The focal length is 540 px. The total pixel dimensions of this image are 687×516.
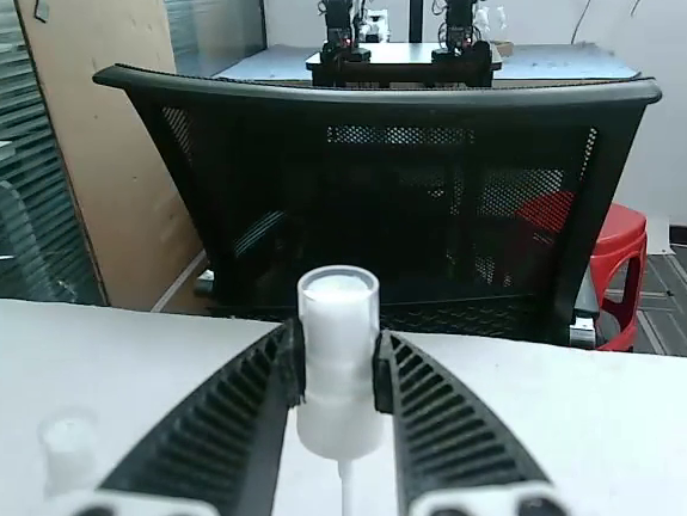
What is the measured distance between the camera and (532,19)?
185.5 cm

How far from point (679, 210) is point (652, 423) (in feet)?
6.45

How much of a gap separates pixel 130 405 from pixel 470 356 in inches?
10.48

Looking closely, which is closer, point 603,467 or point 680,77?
point 603,467

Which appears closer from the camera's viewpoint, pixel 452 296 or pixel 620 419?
pixel 620 419

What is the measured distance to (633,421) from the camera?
0.38 metres

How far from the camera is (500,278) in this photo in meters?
0.64

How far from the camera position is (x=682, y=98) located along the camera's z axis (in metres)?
1.86

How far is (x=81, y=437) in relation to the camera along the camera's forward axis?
37.1 centimetres

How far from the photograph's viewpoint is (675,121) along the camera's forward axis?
1.89 metres

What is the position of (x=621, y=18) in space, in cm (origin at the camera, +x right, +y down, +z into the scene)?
(92.2, -79.3, 179.2)

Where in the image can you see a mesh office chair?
[378, 184]

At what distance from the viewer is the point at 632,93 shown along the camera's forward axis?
48.7cm

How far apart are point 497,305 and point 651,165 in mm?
1657

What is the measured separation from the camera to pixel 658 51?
1810 mm

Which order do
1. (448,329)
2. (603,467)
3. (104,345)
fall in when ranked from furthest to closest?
(448,329) → (104,345) → (603,467)

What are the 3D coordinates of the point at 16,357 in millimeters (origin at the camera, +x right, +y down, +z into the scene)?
(-269, 82, 447)

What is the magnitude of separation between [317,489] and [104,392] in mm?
187
